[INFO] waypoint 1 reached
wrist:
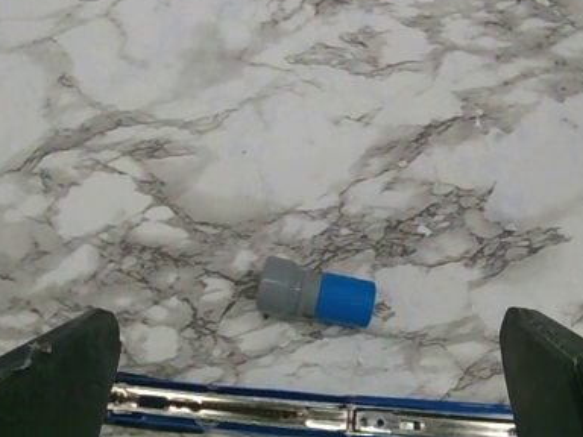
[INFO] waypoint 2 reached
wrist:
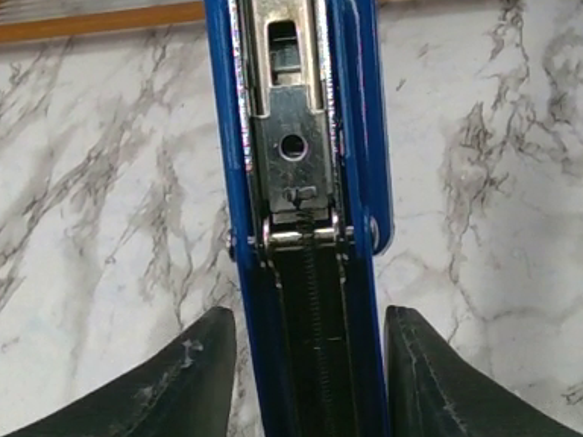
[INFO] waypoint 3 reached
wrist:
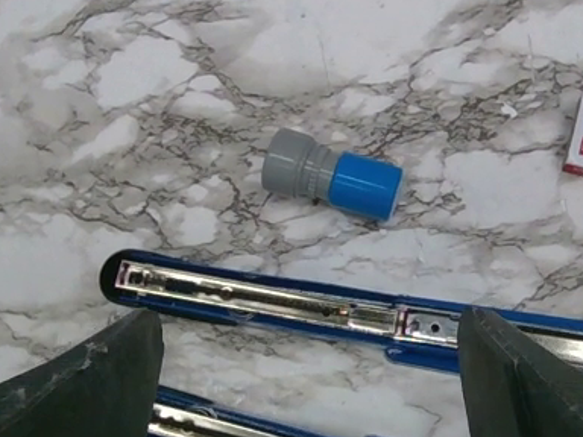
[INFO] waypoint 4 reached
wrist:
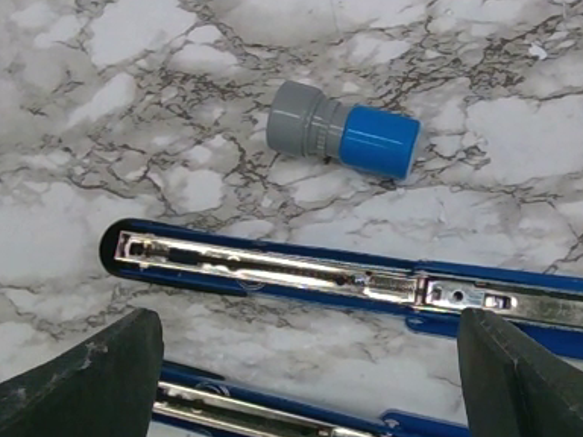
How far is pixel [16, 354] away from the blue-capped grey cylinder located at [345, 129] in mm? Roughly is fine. approximately 194 millimeters
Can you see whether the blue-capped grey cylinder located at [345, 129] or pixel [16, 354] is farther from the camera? pixel [16, 354]
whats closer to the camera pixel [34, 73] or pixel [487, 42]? pixel [487, 42]
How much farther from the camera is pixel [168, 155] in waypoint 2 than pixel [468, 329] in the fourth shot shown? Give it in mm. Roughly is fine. 345 millimeters
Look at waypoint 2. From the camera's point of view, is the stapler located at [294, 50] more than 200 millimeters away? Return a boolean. false
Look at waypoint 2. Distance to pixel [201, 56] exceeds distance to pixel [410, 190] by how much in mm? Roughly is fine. approximately 129 millimeters
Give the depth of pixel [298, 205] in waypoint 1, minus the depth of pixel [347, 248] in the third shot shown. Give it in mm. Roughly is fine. 85 millimeters
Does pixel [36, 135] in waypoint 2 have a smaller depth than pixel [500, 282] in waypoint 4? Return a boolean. false
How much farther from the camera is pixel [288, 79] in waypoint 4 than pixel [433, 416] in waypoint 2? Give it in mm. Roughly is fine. 236 millimeters
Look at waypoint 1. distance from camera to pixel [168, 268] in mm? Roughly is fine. approximately 401 millimeters
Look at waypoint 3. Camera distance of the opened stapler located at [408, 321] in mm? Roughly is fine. approximately 288 millimeters
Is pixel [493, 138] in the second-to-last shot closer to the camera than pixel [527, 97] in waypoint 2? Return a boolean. true
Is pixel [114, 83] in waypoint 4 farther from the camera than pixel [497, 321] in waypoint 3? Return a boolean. true
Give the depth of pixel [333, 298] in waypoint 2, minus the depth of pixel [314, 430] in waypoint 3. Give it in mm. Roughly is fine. -190 millimeters
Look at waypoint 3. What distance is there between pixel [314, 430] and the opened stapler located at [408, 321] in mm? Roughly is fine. approximately 71 millimeters
